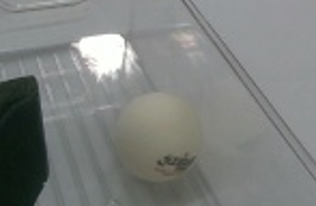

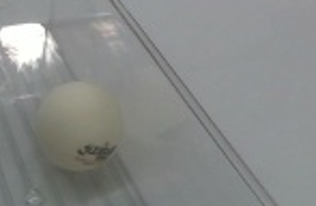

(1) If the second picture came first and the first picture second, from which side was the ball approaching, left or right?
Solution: left
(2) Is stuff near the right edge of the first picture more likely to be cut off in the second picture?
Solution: no
